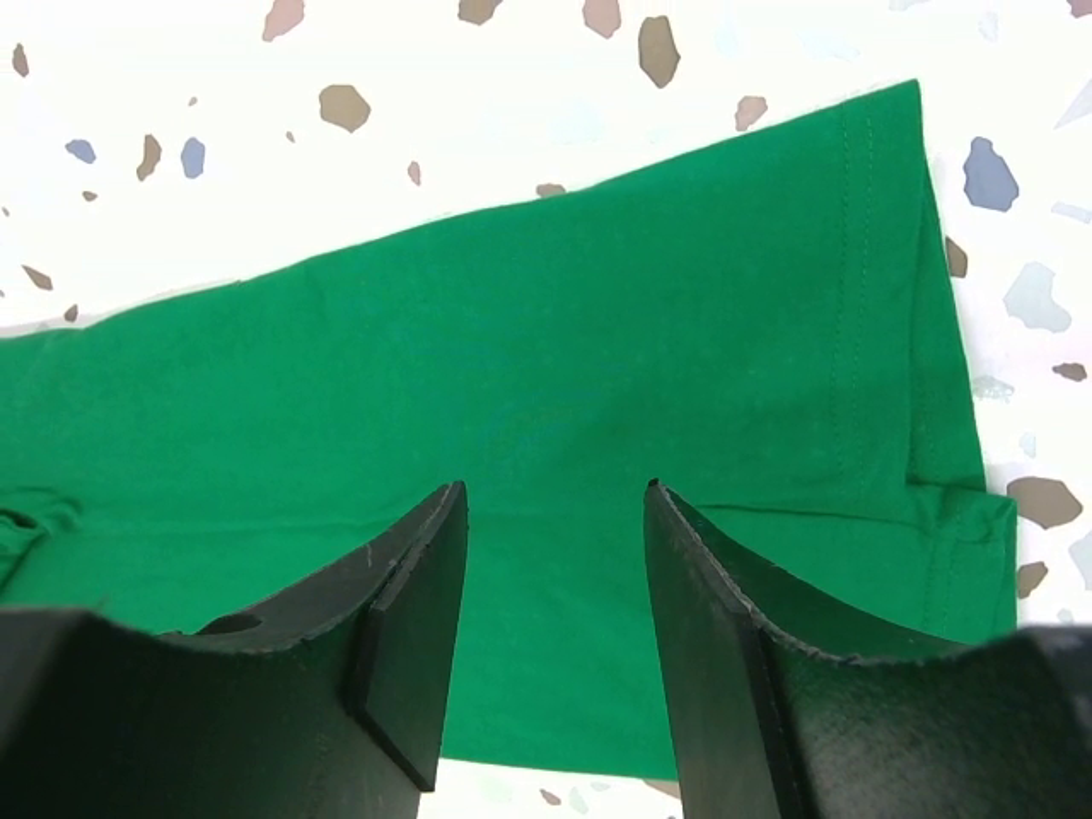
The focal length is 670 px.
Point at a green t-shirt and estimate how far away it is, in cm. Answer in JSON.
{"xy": [722, 323], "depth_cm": 21.4}
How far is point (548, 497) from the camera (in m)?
0.243
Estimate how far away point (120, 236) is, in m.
0.280
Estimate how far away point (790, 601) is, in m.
0.082
